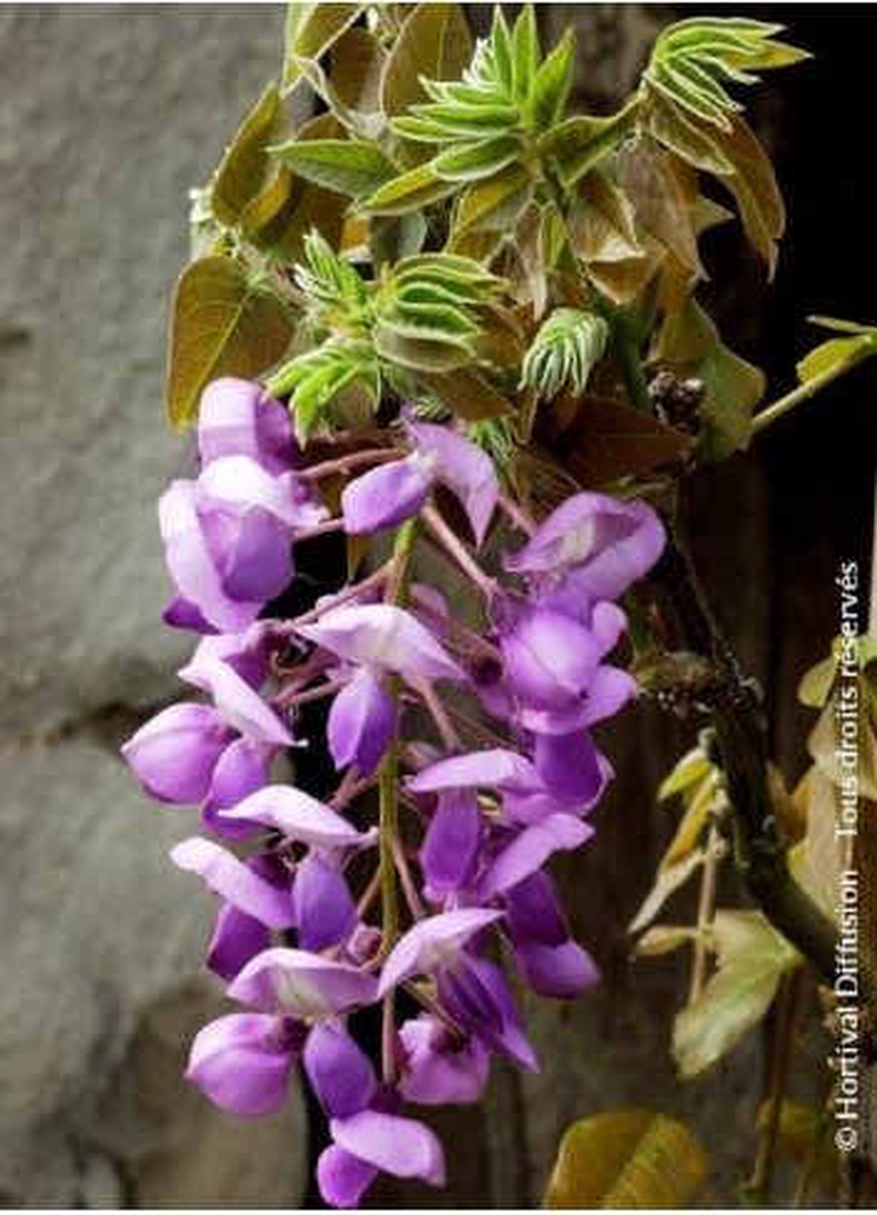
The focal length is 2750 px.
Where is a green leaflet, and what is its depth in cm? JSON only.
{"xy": [222, 331], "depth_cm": 54.8}
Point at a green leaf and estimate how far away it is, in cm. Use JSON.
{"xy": [726, 167], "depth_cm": 52.8}
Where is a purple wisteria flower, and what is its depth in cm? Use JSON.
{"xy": [438, 773], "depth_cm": 49.7}
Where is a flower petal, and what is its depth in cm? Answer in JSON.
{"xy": [383, 642], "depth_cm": 48.6}
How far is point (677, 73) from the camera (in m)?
0.524
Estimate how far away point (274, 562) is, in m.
0.495
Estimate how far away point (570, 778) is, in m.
0.502
